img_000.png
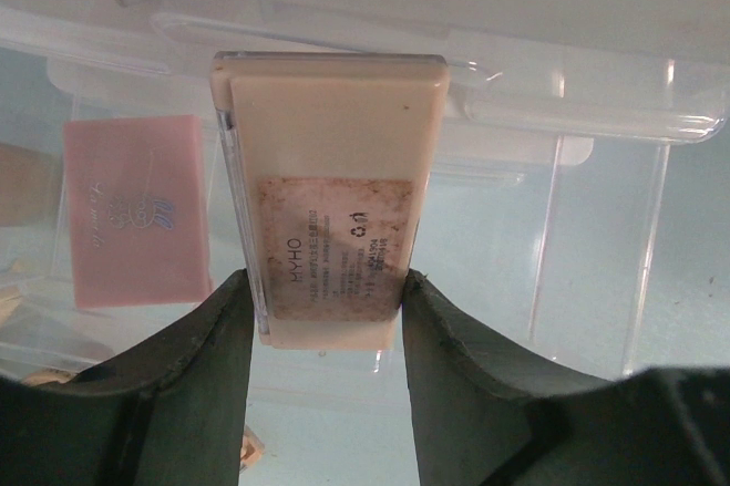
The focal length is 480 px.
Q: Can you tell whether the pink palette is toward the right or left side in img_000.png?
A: left
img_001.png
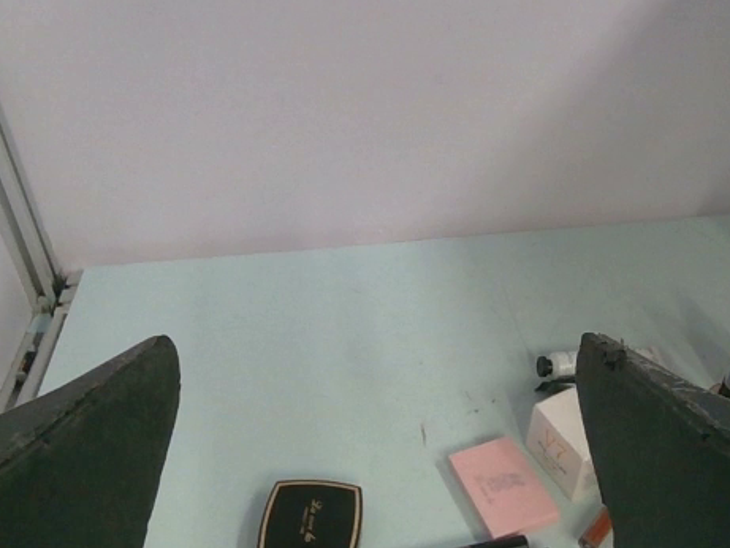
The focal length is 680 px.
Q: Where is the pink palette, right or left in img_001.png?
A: right
